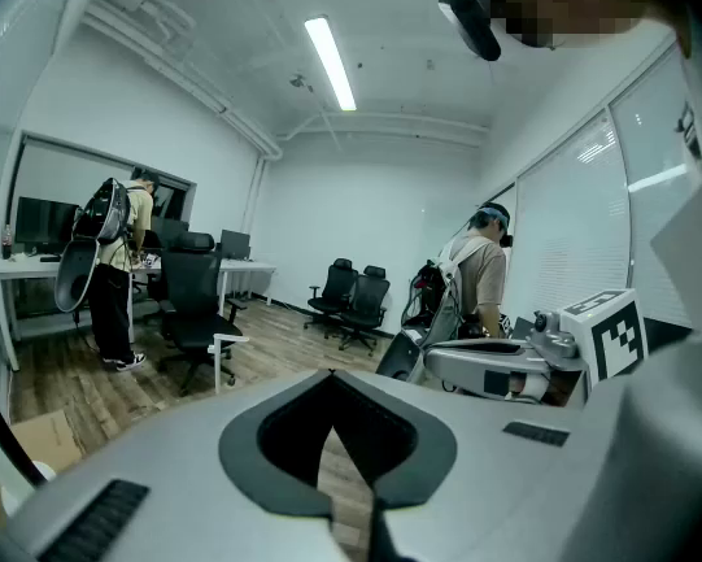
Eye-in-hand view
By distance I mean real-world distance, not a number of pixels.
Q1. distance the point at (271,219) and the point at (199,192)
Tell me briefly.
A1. 4.8 ft

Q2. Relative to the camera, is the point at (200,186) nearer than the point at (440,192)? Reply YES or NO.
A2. YES

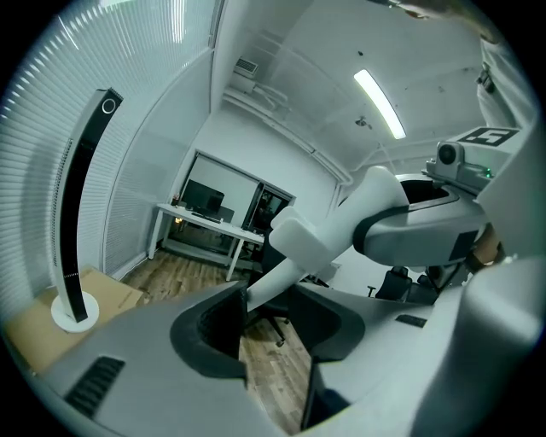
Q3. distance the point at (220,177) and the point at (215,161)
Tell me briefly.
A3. 1.1 ft

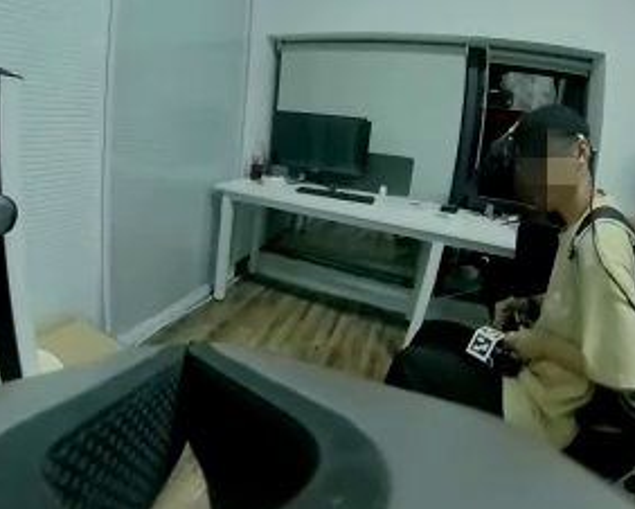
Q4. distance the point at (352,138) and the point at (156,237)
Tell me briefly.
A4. 4.3 ft

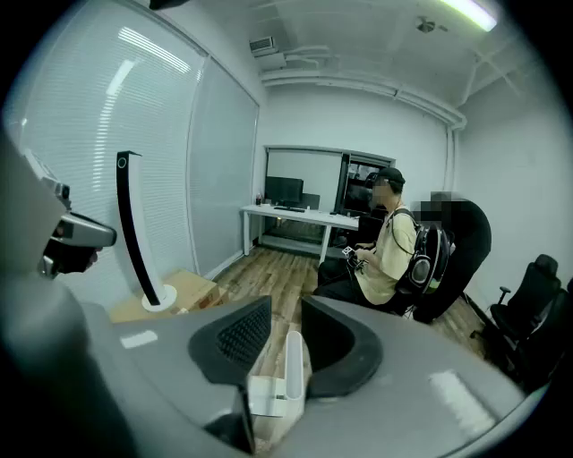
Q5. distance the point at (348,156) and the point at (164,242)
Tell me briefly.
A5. 8.9 ft

